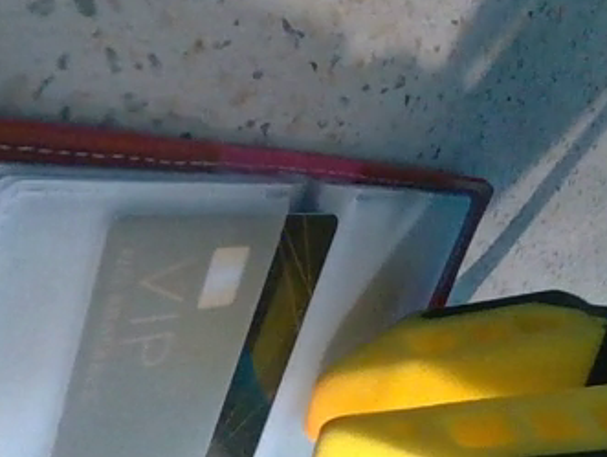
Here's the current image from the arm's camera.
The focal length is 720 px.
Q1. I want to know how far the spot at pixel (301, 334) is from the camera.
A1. 14.5 cm.

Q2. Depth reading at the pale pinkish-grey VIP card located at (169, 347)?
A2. 11.4 cm.

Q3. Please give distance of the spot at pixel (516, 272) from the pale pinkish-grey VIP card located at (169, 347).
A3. 16.8 cm.

